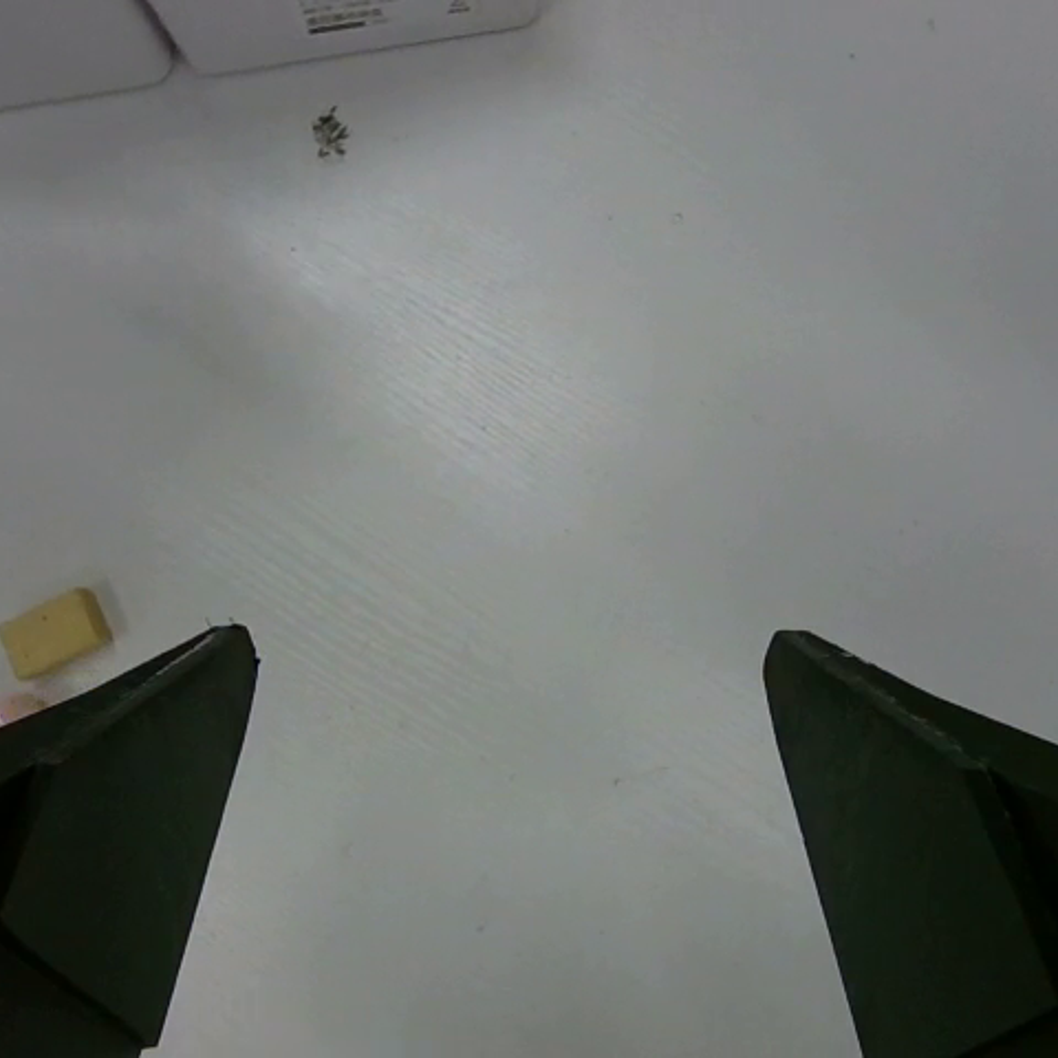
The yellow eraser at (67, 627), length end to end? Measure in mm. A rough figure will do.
35 millimetres.
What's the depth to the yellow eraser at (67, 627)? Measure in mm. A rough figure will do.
306 millimetres.
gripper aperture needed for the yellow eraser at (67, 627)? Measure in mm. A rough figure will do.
23 millimetres.
